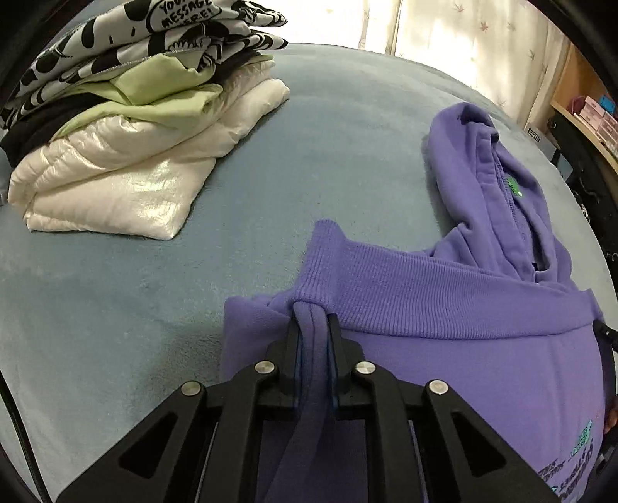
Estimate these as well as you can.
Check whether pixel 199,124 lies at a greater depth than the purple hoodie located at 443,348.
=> yes
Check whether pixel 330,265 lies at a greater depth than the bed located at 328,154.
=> no
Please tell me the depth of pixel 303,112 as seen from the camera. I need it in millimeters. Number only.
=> 259
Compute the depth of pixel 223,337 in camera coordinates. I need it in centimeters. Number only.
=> 12.0
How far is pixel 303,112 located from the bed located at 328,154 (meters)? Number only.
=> 0.098
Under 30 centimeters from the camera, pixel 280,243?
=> yes
